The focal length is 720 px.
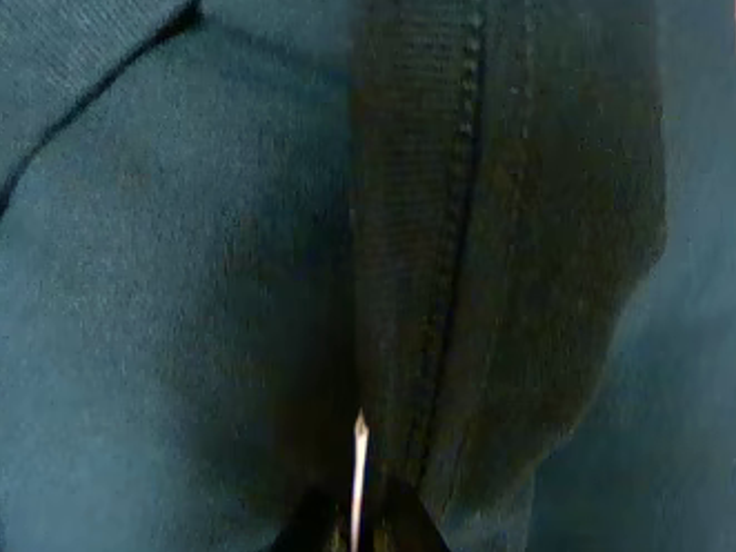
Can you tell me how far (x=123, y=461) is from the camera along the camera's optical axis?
0.17 meters

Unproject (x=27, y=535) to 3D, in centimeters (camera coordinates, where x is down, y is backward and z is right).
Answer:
(6.3, -17.6, -8.3)

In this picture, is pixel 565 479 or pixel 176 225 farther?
pixel 565 479

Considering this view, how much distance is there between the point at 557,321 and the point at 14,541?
0.14 metres

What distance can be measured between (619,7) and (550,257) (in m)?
0.06

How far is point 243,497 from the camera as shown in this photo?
16.7 cm

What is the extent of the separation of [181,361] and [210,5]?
0.08m

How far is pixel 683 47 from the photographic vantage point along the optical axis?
169mm

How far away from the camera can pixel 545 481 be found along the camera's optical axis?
186 mm

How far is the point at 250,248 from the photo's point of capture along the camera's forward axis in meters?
0.16

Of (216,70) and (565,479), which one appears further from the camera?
(565,479)

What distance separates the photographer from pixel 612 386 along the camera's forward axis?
0.598 feet

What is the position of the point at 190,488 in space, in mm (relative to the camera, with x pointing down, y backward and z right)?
(49, -167, -41)

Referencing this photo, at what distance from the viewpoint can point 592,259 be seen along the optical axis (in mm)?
160

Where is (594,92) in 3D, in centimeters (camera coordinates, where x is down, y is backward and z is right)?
(-4.0, -15.6, 4.9)

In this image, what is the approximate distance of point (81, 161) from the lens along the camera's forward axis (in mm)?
164

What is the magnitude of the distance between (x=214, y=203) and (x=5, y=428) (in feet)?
0.25

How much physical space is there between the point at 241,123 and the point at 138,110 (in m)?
0.02

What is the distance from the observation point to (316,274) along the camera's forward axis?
166 mm

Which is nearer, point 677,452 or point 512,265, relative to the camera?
point 512,265
